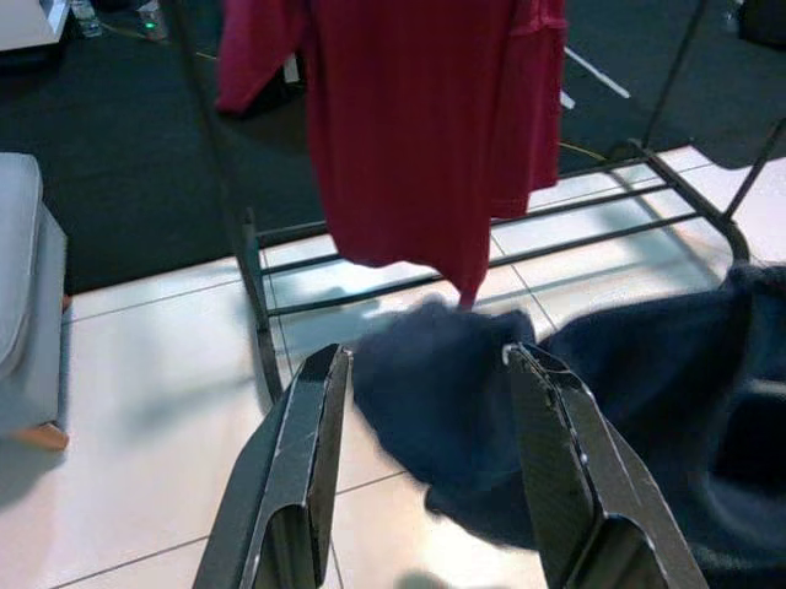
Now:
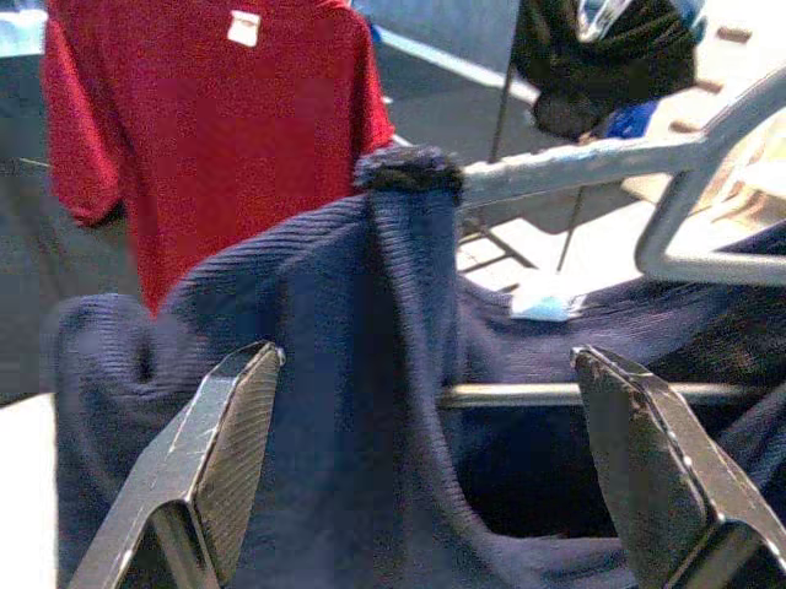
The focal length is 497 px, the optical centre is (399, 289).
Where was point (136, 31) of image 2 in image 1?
out of view
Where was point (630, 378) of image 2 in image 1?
on the gripper
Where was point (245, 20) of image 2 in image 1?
out of view
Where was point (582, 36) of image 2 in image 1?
out of view
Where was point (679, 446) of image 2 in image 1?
on the gripper
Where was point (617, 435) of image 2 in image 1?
on the gripper
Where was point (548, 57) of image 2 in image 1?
out of view
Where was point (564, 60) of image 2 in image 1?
out of view
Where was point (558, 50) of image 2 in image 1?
out of view
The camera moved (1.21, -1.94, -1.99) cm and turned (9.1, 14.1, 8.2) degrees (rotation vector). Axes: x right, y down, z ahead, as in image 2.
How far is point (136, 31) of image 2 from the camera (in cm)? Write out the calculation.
Same point in image 1: out of view, so can't triangulate
Depth by eye ≈ 52.0 cm
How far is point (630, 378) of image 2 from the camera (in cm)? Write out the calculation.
Same point in image 1: it moves with the camera, so can't triangulate
Depth by eye ≈ 9.0 cm
